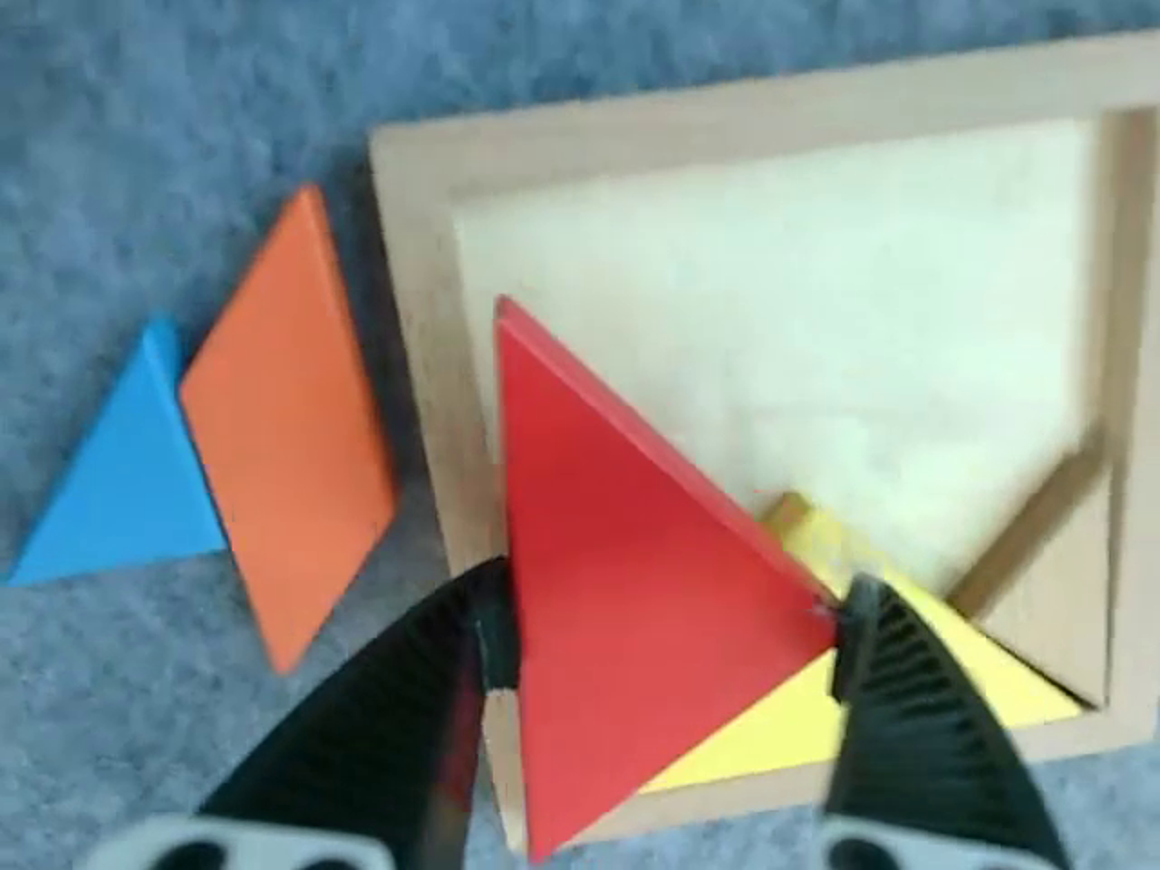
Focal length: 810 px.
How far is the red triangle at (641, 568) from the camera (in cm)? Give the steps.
True size ~ 3.8 cm
Opposite edges: (516, 577), (791, 559)
Apparent size = sqrt((791 - 516)**2 + (577 - 559)**2) = 276 px
Depth = focal length * true size / apparent size = 810 * 3.8 / 276 = 11.2 cm
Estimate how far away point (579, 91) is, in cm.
11.7
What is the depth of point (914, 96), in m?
0.116
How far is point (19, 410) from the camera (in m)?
0.123
